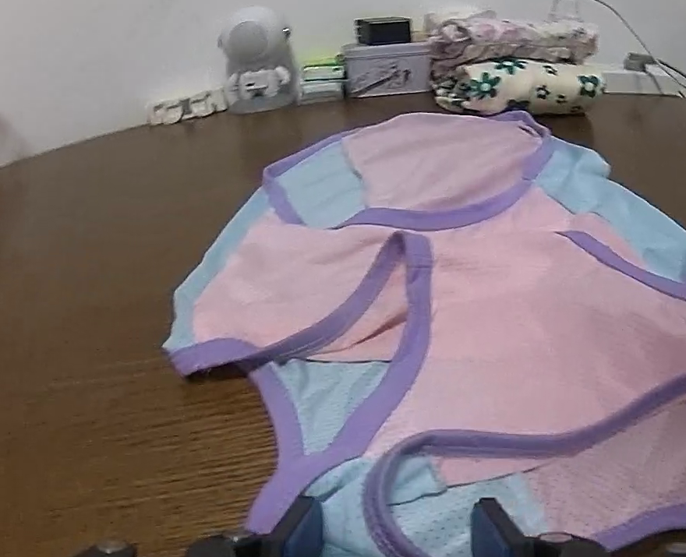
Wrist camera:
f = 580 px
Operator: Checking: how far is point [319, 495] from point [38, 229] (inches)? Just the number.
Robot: 15.1
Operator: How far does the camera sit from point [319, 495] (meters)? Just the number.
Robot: 0.171
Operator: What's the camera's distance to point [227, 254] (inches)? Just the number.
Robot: 12.8
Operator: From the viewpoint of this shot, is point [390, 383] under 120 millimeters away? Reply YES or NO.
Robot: NO
